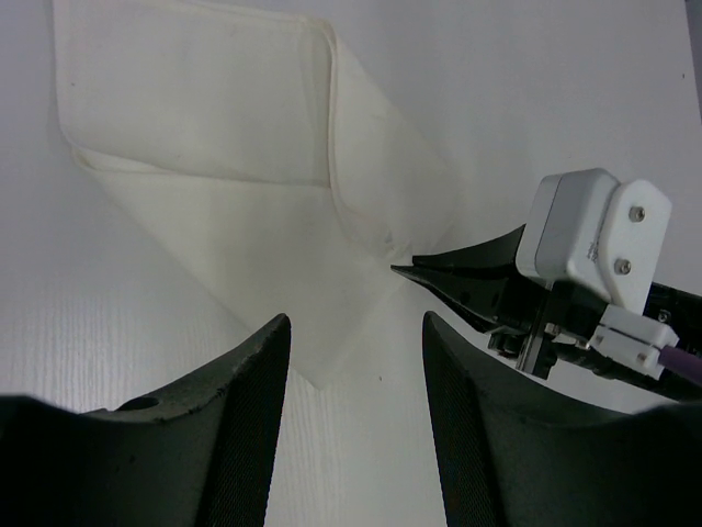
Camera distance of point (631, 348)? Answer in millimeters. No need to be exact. 156 mm
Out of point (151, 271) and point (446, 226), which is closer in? point (151, 271)
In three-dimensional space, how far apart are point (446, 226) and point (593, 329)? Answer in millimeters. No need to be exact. 258 mm
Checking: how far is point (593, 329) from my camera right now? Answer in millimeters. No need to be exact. 165 mm
